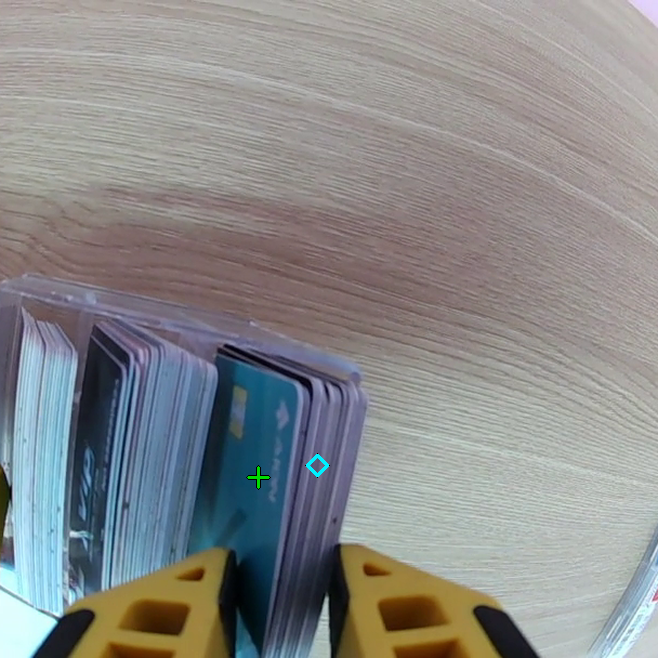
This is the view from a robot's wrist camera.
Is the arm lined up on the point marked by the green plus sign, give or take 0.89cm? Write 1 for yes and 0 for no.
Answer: 0
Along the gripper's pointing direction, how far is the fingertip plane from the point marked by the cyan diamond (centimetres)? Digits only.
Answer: 0.6
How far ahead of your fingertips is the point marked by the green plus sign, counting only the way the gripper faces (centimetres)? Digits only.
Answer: 0.9
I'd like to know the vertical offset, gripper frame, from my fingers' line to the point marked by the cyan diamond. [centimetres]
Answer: 2.6 up
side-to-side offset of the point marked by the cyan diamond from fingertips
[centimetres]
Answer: 0.5 to the right
